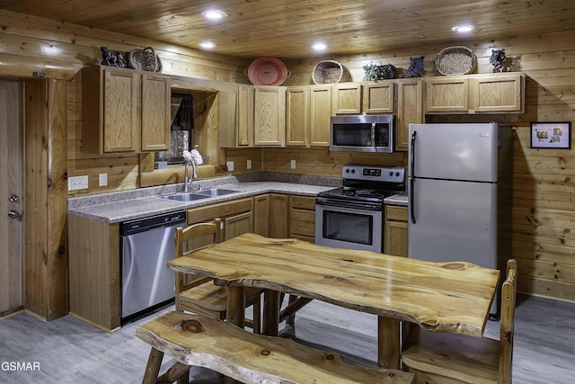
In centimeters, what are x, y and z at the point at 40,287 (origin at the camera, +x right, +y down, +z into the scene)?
(-201, 77, 370)

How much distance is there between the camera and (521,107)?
4012mm

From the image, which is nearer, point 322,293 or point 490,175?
point 322,293

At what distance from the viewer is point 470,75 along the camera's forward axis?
421cm

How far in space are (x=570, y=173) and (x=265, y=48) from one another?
3198 millimetres

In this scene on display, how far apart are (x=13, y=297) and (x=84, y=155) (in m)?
1.32

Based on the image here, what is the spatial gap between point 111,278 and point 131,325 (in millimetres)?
434

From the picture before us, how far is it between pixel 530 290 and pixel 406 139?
6.16 ft

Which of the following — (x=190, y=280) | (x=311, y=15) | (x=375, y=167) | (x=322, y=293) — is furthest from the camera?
(x=375, y=167)

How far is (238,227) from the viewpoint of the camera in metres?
4.68

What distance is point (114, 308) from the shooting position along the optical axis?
3473mm

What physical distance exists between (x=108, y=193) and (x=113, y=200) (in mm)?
84

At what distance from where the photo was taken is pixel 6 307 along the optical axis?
375 cm

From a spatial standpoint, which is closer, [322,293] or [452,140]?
[322,293]

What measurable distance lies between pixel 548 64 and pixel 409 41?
1260mm

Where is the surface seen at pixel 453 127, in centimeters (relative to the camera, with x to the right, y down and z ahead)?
(140, -55, 384)

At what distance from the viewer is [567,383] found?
9.19 feet

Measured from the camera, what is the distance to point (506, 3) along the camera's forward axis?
3135 millimetres

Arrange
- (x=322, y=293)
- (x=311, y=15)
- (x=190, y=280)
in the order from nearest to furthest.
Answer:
(x=322, y=293)
(x=311, y=15)
(x=190, y=280)

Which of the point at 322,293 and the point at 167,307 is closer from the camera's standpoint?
the point at 322,293

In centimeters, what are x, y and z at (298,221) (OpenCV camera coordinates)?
(12, 33, 502)

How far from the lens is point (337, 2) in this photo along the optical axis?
315 centimetres

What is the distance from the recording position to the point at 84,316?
3.67 meters
